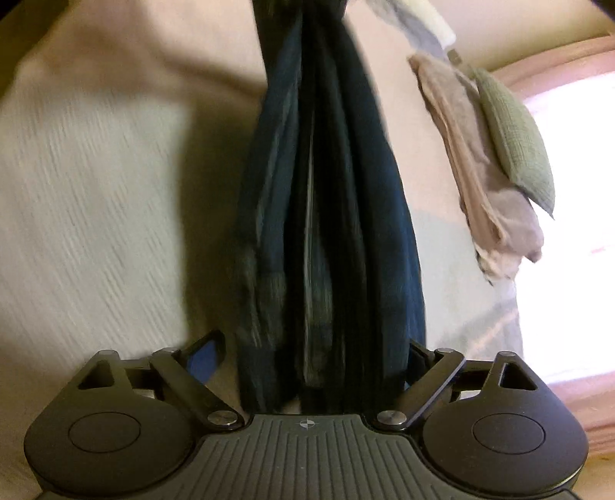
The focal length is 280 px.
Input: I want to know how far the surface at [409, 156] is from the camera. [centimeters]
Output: Approx. 42.9 centimeters.
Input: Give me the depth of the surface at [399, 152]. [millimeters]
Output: Approx. 402 millimeters.
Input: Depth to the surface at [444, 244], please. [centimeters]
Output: Approx. 42.9 centimeters.
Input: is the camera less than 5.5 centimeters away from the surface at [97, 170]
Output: No.
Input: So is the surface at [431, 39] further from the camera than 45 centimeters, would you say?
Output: Yes.
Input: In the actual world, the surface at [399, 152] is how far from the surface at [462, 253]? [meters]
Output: Approx. 0.249 meters.
